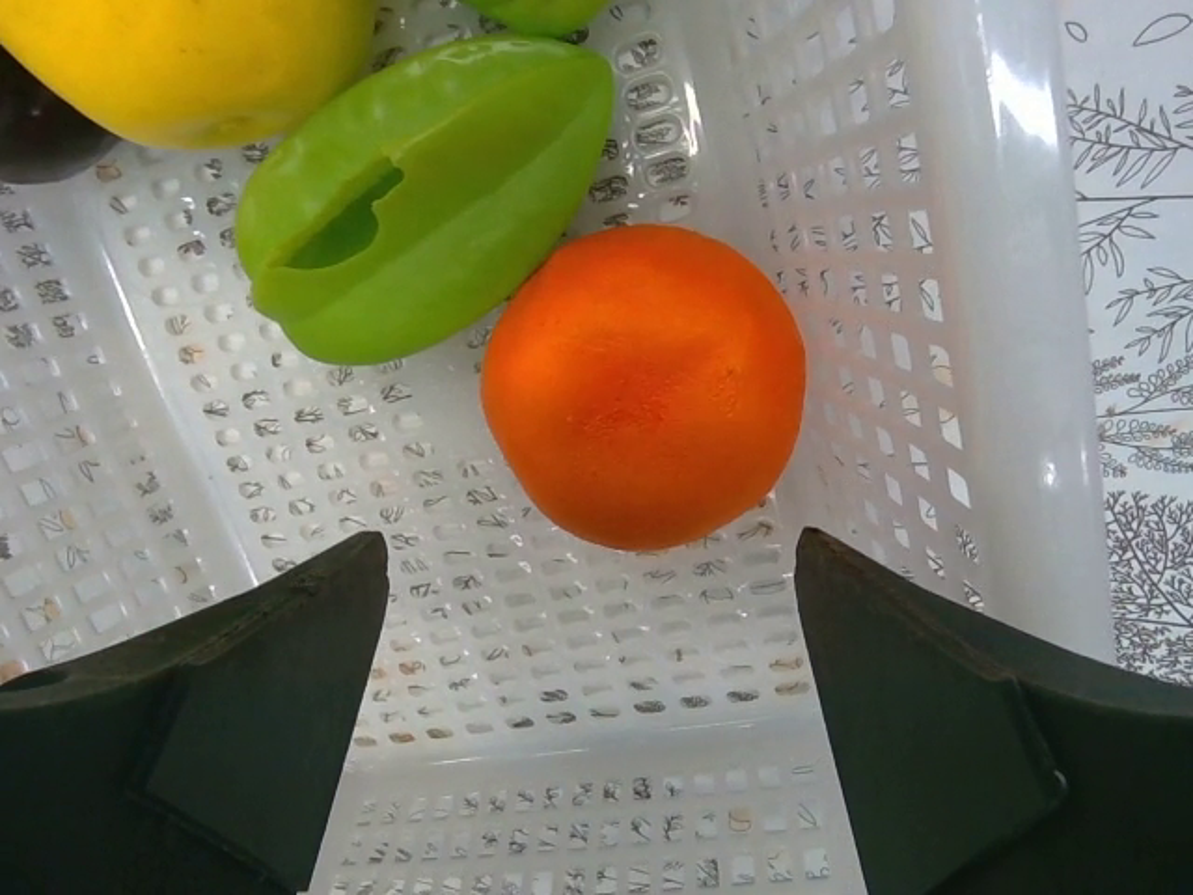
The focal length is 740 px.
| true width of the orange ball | 2.7 inches |
